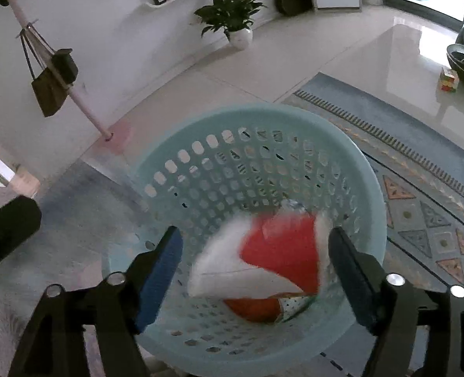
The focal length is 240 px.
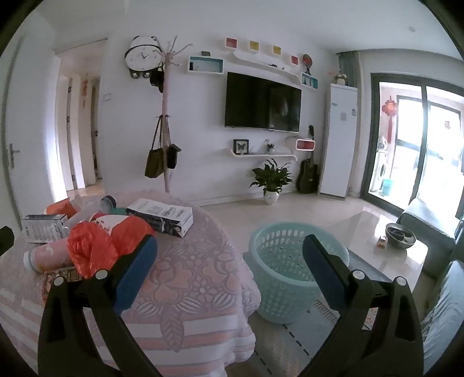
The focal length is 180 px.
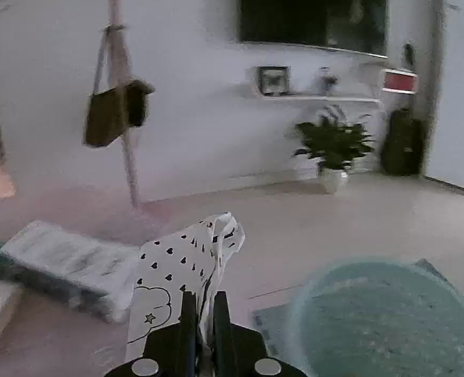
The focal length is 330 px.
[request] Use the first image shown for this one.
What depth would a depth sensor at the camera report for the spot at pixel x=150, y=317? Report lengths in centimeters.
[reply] It's roughly 7.3 centimeters from the lens.
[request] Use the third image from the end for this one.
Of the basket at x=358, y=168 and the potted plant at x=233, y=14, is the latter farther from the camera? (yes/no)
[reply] Yes
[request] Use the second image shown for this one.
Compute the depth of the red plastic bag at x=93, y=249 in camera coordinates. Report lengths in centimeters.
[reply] It's about 17.7 centimeters away.
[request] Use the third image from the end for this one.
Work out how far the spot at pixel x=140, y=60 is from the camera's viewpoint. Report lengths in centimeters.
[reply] That's 142.4 centimeters.
